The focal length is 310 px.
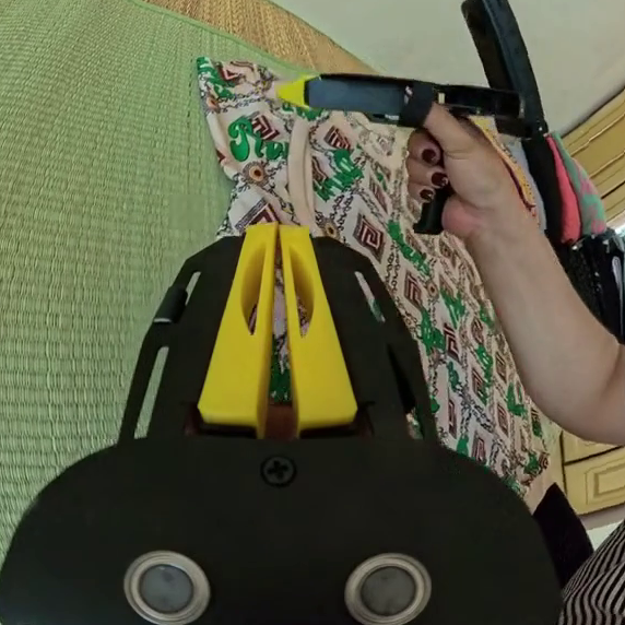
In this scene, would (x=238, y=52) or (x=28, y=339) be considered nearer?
(x=28, y=339)

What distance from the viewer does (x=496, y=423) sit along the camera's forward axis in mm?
378

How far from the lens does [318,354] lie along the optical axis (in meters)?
0.080

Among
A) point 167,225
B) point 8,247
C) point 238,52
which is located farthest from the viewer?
point 238,52

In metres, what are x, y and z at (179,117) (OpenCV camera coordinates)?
(-0.110, -0.158, 0.203)

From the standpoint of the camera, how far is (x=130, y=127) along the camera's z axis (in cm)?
17.2

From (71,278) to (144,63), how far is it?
0.217 metres

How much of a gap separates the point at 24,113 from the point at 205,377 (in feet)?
0.722

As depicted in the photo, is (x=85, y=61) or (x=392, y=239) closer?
(x=85, y=61)

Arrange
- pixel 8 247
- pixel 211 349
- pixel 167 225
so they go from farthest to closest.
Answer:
pixel 167 225 > pixel 8 247 > pixel 211 349

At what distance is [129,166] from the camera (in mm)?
167

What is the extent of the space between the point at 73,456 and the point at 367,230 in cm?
30.9

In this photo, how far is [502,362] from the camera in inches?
18.10

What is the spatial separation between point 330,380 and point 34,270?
157mm

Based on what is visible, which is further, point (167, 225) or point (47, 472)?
point (167, 225)

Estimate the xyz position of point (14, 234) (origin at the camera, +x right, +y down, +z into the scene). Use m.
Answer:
(-0.159, -0.032, 0.112)

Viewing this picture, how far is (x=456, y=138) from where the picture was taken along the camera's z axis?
16.9cm

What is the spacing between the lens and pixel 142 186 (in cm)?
17.1

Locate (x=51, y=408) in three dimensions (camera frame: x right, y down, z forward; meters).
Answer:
(-0.120, 0.054, 0.112)

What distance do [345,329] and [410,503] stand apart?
0.154ft

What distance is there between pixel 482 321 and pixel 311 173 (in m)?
0.353

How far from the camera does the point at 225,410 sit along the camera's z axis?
67mm

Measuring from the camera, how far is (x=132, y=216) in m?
0.163
